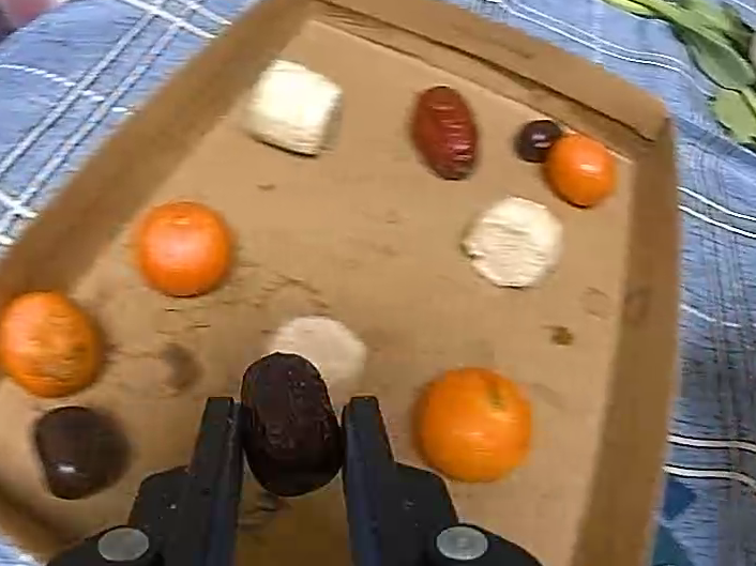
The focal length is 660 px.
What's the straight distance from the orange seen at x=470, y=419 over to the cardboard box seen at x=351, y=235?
9.4 cm.
